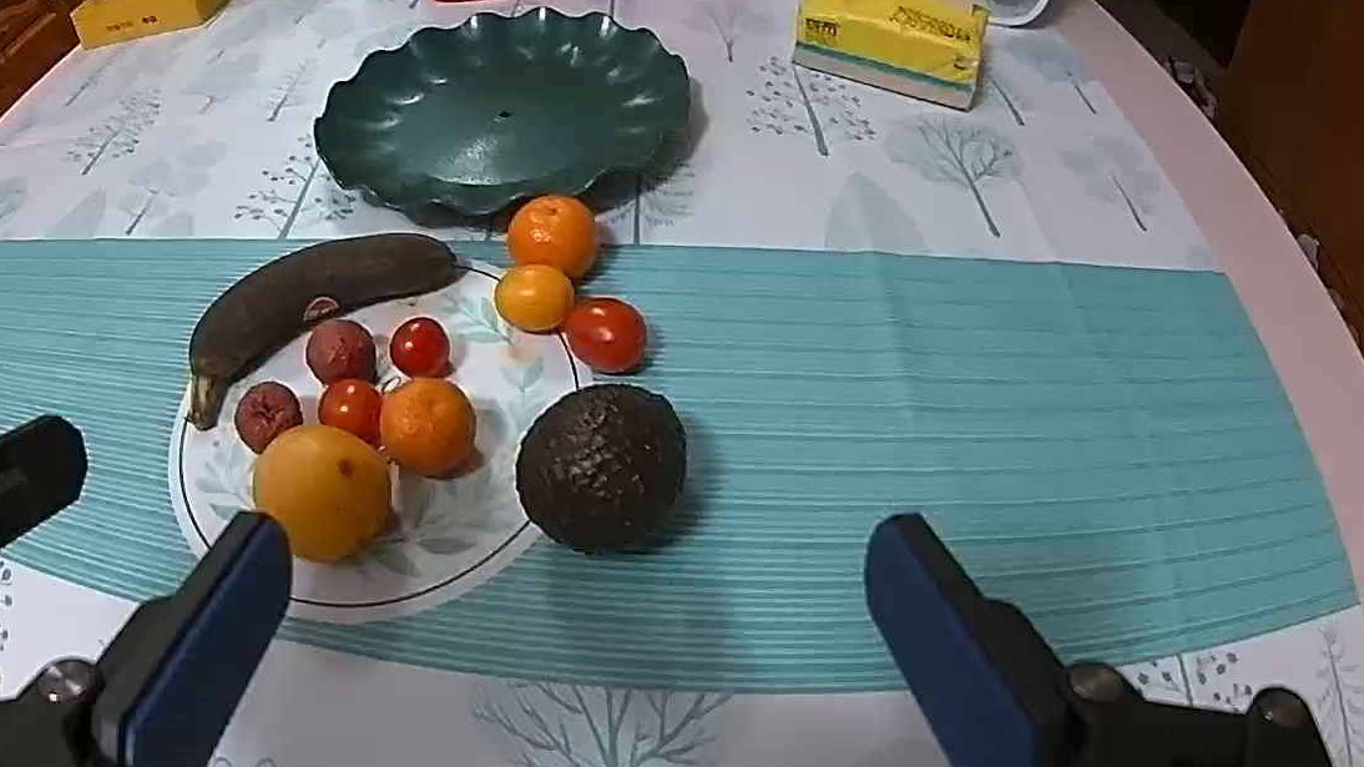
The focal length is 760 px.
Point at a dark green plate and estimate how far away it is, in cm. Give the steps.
Pixel: (481, 114)
Edge pixels: (318, 149), (686, 69)
Span in pixels = sqrt((686 - 318)^2 + (149 - 69)^2) = 377 px
Real span ≈ 24.3 cm
Distance from the camera = focal length * real span / span in pixels = 760 * 24.3 / 377 = 49.0 cm
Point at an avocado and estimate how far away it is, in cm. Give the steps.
Pixel: (606, 452)
Edge pixels: (516, 467), (685, 467)
Span in pixels = 685 - 516 = 169 px
Real span ≈ 5.8 cm
Distance from the camera = focal length * real span / span in pixels = 760 * 5.8 / 169 = 26.1 cm
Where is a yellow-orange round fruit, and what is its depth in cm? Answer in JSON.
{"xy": [322, 480], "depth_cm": 26.1}
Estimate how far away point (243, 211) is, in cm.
45.1
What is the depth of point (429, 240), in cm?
38.0
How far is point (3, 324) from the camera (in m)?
0.397
